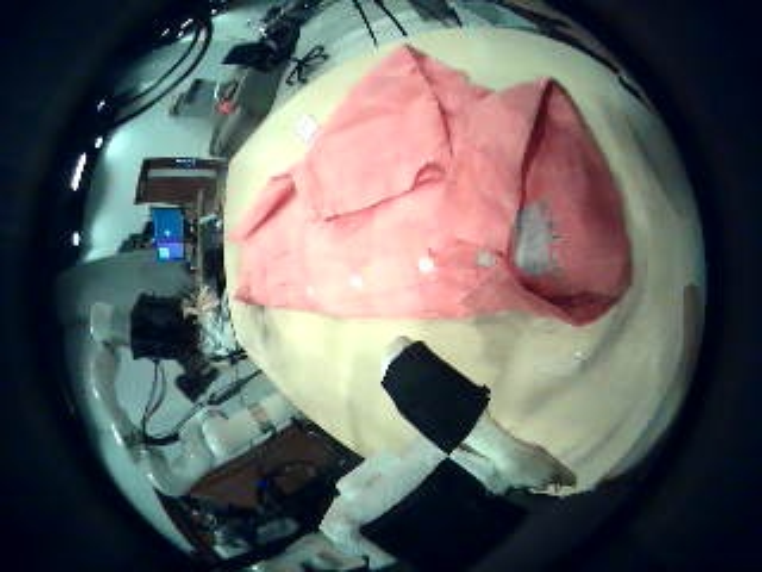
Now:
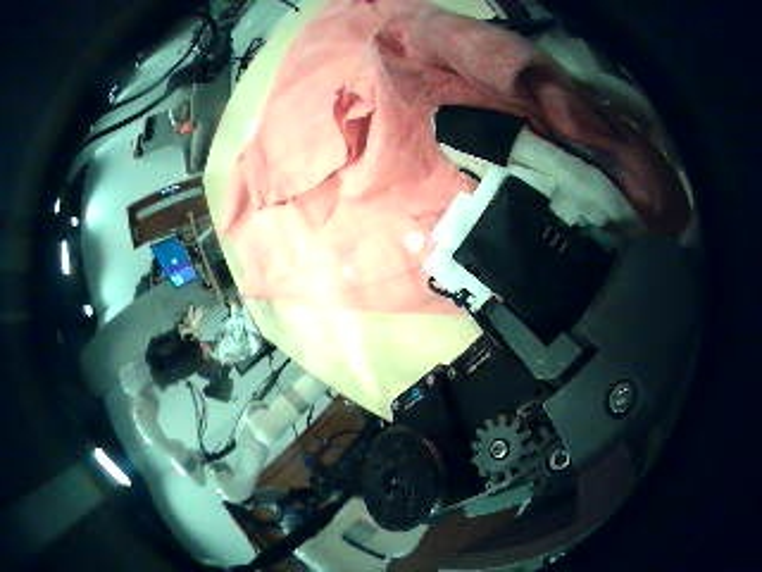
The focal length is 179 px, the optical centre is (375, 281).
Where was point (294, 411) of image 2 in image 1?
[256, 428]
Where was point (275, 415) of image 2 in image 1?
[234, 428]
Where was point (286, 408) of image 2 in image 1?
[249, 424]
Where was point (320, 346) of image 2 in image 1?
[311, 368]
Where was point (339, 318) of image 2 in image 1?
[353, 343]
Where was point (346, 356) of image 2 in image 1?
[343, 384]
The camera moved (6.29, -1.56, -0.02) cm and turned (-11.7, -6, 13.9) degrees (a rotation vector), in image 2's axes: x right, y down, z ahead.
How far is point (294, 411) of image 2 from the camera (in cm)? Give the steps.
Same point in image 1: (256, 428)
Lens distortion: too large to triangulate
Depth: about 44.4 cm
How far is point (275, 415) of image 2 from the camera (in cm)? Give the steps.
Same point in image 1: (234, 428)
Lens distortion: too large to triangulate
Depth: about 40.8 cm
